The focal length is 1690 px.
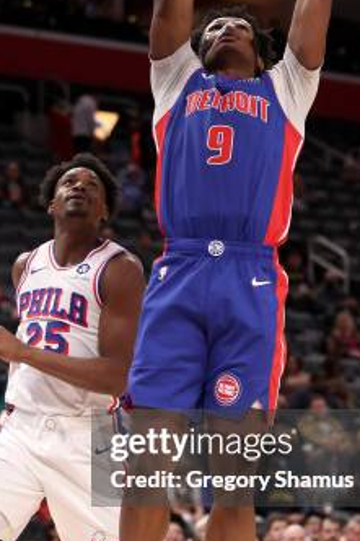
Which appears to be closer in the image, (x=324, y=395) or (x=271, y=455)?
(x=271, y=455)

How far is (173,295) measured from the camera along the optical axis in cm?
569

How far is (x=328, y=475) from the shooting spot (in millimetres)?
8970

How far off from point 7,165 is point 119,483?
15.9 metres

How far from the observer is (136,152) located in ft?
76.5

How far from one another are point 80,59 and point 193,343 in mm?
20682

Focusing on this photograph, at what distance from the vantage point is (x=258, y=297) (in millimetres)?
5712

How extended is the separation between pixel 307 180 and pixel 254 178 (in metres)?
19.4

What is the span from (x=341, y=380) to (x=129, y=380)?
12.5m

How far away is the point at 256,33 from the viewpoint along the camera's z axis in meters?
6.15

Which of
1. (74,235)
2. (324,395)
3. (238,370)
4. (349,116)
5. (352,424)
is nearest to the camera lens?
(238,370)

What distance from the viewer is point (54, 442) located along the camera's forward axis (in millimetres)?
6469

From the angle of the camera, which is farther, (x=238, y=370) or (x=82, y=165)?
(x=82, y=165)

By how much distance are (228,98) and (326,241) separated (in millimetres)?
16835

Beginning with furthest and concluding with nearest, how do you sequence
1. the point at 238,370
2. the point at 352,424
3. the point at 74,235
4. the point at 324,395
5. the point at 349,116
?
the point at 349,116
the point at 324,395
the point at 352,424
the point at 74,235
the point at 238,370

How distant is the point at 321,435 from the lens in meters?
9.96

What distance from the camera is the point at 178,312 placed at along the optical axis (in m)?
5.67

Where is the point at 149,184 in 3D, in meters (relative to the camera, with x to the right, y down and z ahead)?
(-0.42, -1.15, 22.84)

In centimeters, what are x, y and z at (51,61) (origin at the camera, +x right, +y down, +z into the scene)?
(-196, -318, 2573)

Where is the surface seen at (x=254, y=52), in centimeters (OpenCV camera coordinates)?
(27, -78, 606)

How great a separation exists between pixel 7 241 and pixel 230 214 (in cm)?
1428

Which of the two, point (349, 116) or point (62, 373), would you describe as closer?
point (62, 373)

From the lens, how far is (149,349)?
5.66m
